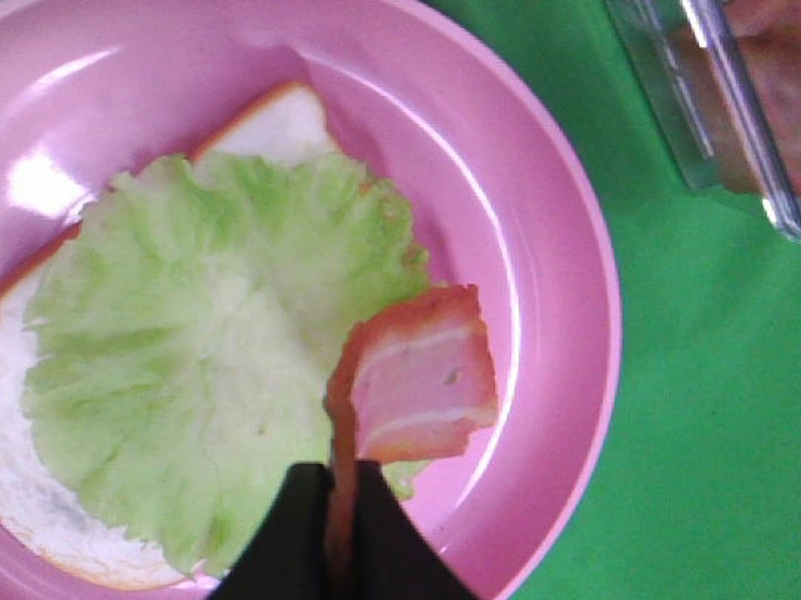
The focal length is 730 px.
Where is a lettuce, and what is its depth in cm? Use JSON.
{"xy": [206, 340], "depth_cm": 18.6}
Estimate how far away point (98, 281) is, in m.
0.176
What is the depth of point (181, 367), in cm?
18.7
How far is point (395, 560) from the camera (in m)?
0.086
